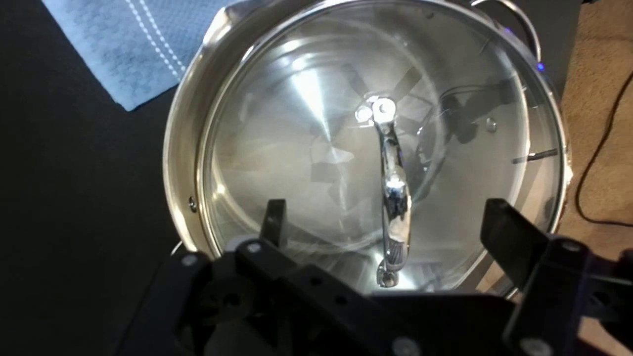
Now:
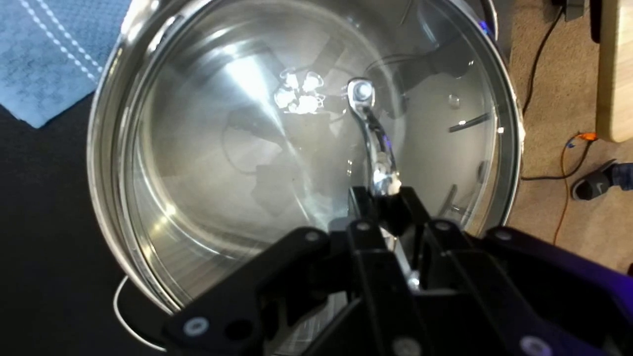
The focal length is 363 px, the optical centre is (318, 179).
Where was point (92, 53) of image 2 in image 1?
[179, 55]
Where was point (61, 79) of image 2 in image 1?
[152, 74]
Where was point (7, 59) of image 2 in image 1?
[115, 54]
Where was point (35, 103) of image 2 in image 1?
[130, 91]
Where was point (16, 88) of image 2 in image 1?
[118, 78]
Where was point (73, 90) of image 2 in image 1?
[160, 83]
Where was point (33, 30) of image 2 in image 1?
[138, 33]
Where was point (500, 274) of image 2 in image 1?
on the gripper
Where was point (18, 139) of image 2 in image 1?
[113, 118]
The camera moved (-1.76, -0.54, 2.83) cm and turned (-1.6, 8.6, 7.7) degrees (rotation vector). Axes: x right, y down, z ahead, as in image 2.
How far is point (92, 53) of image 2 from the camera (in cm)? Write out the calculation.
Match in image 1: (179, 55)
Lens distortion: small
Without the rotation = (179, 55) rotated by (1.6, -8.6, -7.7) degrees = (92, 59)
Disparity in y = 59 - 53 = 6 px, too small to triangulate
Depth by eye ~ 25.4 cm
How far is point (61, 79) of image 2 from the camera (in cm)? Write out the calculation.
Match in image 1: (152, 74)
Lens distortion: small
Without the rotation = (152, 74) rotated by (1.6, -8.6, -7.7) degrees = (64, 82)
Disparity in x = 64 - 61 = 3 px, too small to triangulate
Depth by eye ~ 25.3 cm
